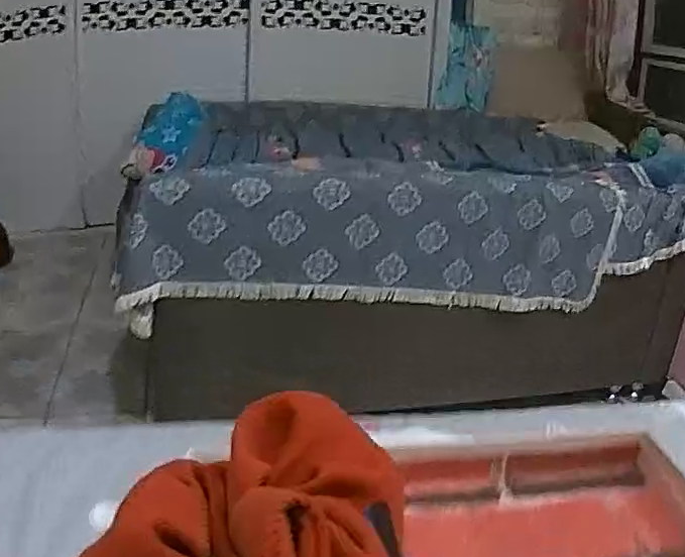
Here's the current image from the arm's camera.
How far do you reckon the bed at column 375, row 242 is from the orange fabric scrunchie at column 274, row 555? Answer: 1.42 metres
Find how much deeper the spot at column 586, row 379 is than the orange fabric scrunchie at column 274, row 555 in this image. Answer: 1.74 metres
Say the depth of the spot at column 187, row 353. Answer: 1.49 metres
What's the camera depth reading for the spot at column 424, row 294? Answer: 1.57 metres
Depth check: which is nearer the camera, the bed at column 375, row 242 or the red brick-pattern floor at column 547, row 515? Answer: The red brick-pattern floor
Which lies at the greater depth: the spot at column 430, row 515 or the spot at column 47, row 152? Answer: The spot at column 47, row 152
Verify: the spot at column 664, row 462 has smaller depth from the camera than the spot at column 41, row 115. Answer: Yes
